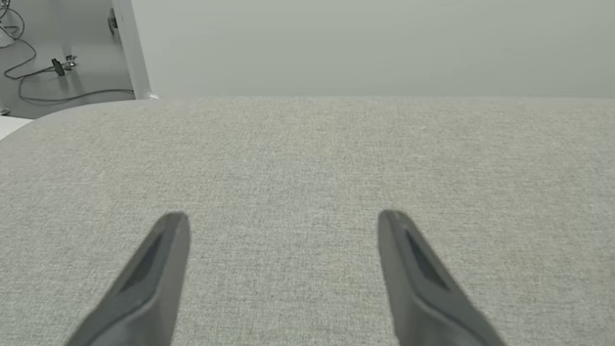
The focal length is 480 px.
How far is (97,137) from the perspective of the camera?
393 mm

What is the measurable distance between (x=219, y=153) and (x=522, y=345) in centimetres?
22.9

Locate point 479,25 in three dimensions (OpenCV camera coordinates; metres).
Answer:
(0.212, -0.183, 0.619)

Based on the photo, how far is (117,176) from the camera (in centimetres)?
33.4

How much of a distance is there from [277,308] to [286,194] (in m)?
0.091

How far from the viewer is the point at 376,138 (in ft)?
1.193

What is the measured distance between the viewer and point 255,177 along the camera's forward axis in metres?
0.321

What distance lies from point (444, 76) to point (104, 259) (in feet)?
1.741

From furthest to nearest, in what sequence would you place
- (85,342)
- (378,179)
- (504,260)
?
(378,179) > (504,260) > (85,342)

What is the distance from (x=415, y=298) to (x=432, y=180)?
239 mm

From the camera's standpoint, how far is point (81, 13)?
2045 millimetres

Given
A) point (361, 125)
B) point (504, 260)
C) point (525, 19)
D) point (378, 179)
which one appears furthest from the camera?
point (525, 19)

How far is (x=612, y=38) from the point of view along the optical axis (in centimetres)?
60.9

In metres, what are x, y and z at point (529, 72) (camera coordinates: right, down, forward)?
(0.285, -0.129, 0.646)

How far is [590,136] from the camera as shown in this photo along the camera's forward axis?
1.179 feet

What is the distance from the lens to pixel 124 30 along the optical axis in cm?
67.9

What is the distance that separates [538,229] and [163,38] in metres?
0.577

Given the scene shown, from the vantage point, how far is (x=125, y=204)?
0.305 metres

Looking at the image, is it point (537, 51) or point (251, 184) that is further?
point (537, 51)

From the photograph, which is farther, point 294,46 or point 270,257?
point 294,46

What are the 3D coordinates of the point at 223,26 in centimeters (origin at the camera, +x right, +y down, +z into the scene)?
(-11.6, -20.2, 66.0)

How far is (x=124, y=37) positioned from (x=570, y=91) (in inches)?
24.26
